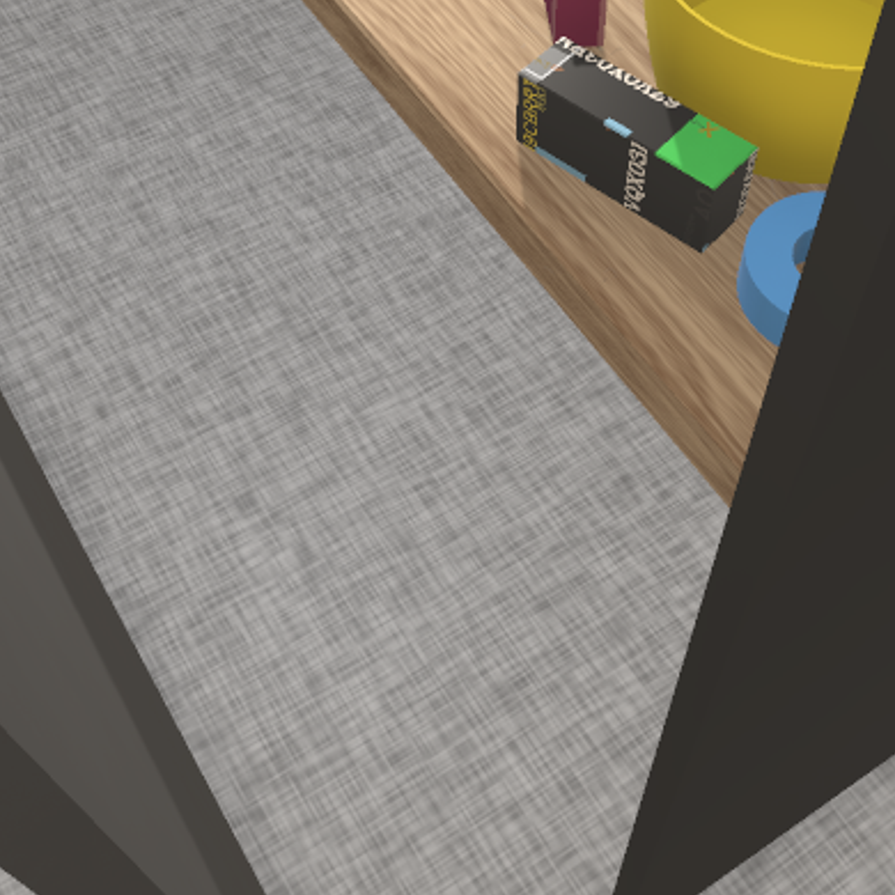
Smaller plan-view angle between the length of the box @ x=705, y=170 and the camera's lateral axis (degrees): 42
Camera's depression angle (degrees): 57
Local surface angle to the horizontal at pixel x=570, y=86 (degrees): 1
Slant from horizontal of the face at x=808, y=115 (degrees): 83
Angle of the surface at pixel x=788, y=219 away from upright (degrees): 90
